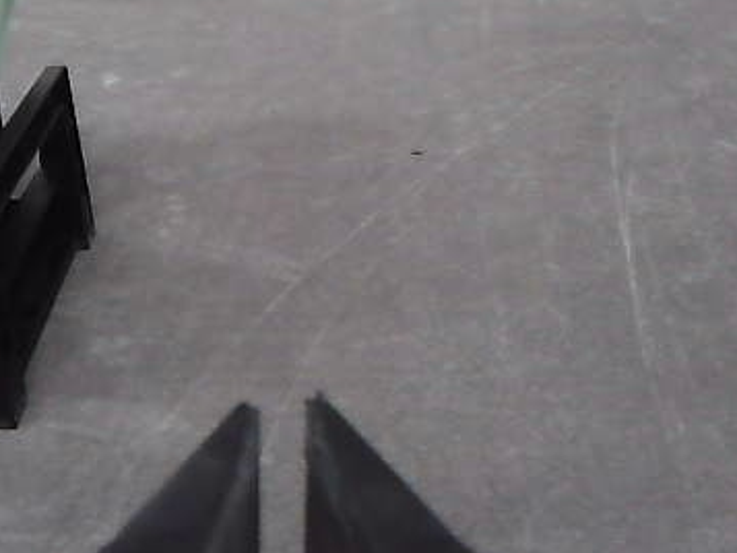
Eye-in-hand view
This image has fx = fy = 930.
Tell me how much more distant pixel (729, 67) is than pixel (572, 415). In millimetres, please. Answer: 236 mm
Tell me how much more distant pixel (589, 213) is than pixel (471, 345). In millimetres, please. Answer: 76 mm
Tell me how much more distant pixel (170, 98) is than pixel (680, 341). In millimetres, please. Answer: 166 mm
Please tell me the depth of pixel (550, 442) as seen from the camera. In millimetres, please. Answer: 301 mm
